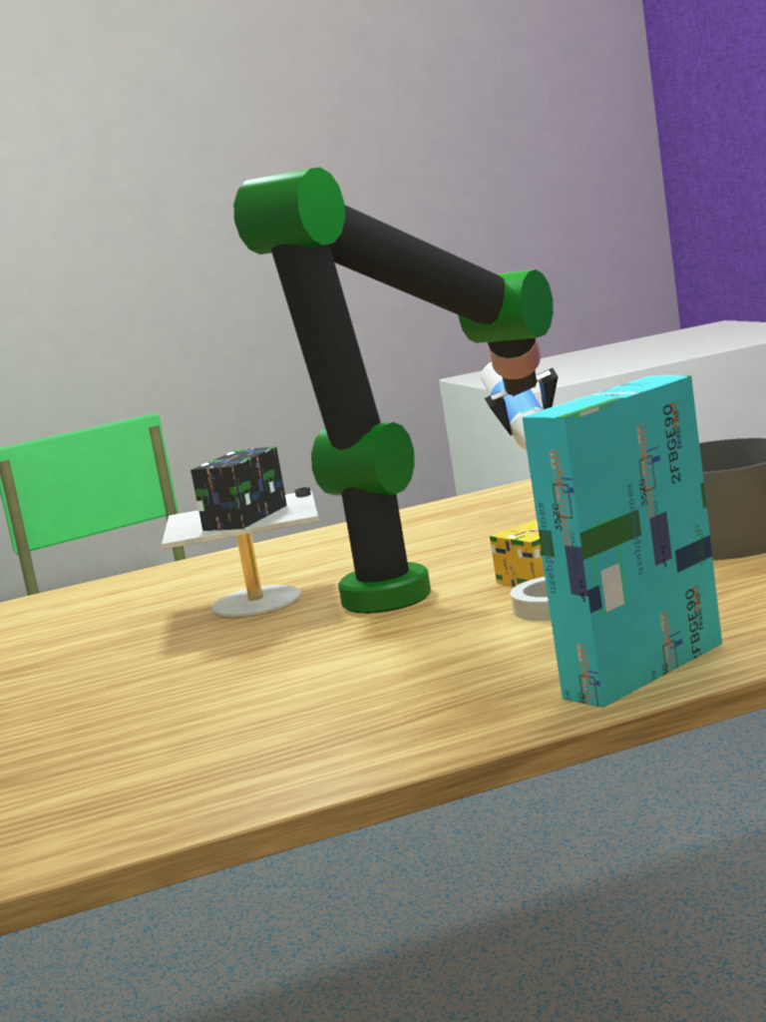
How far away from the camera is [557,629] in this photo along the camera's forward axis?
1.356 metres

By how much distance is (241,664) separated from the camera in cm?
165.9

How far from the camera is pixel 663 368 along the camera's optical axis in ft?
10.321

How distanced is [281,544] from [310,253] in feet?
2.275

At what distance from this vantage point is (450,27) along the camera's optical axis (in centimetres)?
460.9

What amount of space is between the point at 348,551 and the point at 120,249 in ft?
7.651

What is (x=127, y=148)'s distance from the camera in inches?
163.08

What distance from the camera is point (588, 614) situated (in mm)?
1318

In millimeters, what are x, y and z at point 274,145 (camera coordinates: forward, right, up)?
(4363, -341, 1150)

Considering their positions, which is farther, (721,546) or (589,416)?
(721,546)

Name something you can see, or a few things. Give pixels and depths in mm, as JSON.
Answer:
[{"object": "box", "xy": [238, 488], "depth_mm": 1793}]

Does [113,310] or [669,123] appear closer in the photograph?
[113,310]

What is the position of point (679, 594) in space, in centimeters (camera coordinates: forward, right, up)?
(140.4, 30.1, -8.4)

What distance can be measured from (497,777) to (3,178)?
3.200 metres

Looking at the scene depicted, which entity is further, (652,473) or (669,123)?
(669,123)

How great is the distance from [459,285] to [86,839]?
0.895m

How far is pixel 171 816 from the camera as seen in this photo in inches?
49.32

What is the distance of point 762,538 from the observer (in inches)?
68.83
